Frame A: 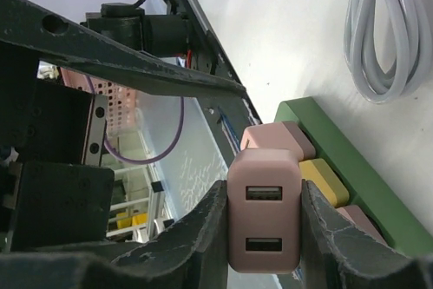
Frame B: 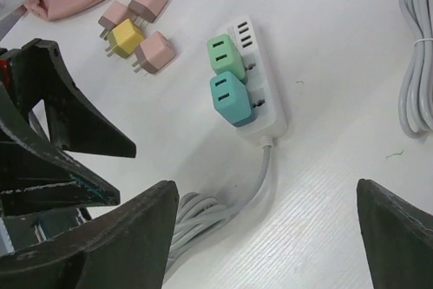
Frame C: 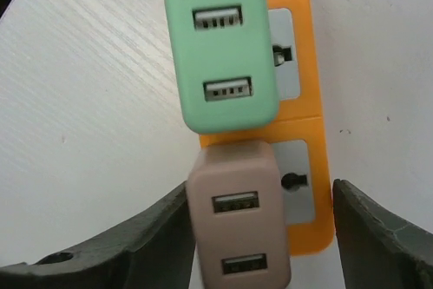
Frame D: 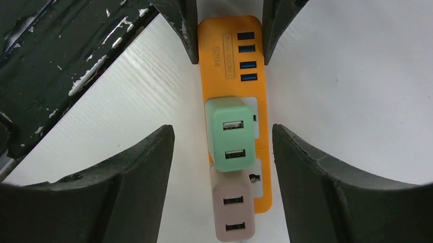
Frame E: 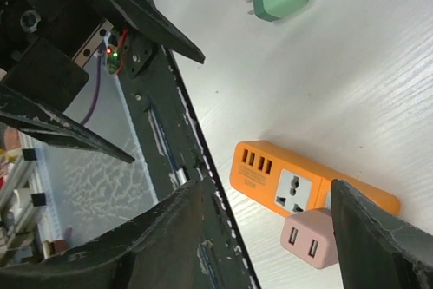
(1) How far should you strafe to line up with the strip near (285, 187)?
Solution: right 16 mm
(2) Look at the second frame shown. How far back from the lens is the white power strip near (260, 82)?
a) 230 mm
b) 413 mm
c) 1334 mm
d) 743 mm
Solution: b
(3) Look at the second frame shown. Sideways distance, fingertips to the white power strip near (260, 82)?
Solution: left 7 mm
